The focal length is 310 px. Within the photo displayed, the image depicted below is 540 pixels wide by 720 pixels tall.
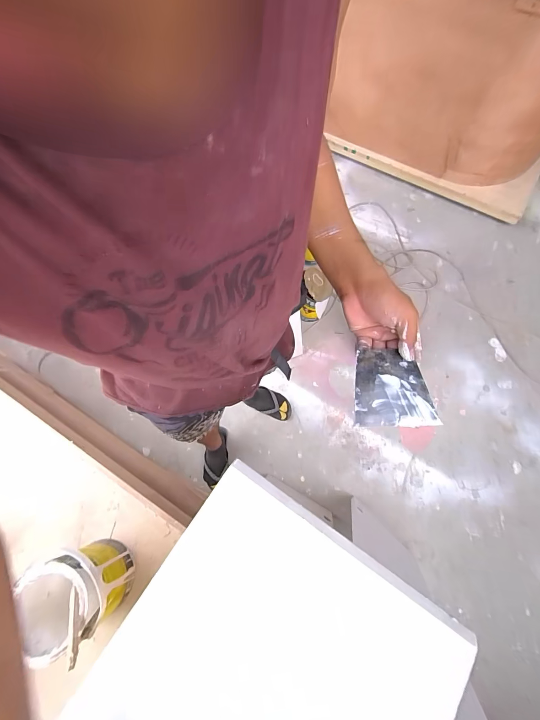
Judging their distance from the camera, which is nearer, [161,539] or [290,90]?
[290,90]

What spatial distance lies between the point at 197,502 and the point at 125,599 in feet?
1.400

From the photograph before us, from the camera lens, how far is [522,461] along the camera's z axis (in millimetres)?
1190

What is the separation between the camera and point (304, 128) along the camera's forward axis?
0.770 ft

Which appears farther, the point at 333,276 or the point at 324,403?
the point at 324,403

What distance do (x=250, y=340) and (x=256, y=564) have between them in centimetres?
26.0

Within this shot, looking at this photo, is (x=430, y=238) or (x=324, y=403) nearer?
(x=324, y=403)

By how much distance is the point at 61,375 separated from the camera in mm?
1364

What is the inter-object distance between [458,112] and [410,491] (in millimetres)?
1628

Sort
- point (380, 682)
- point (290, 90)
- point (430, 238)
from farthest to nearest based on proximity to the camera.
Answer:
point (430, 238), point (380, 682), point (290, 90)

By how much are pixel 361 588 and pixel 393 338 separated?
0.295 metres

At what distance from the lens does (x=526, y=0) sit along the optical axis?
983mm

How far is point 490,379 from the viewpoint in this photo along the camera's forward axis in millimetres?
1326

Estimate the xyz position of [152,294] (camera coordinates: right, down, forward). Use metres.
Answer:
(-0.080, -0.045, 0.213)

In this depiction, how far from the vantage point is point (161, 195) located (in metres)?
0.184

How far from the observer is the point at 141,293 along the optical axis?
20.9 cm

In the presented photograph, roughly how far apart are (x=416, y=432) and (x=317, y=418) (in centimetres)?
40.3

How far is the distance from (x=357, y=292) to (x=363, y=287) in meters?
0.013

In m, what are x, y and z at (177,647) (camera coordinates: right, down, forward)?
(-0.097, 0.301, 0.330)

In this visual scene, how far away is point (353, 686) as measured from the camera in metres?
0.321

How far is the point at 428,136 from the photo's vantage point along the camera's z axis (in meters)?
1.493

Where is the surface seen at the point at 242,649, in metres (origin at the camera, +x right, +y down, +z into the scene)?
(-0.029, 0.314, 0.342)

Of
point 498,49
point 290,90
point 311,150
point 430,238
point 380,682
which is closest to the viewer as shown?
point 290,90
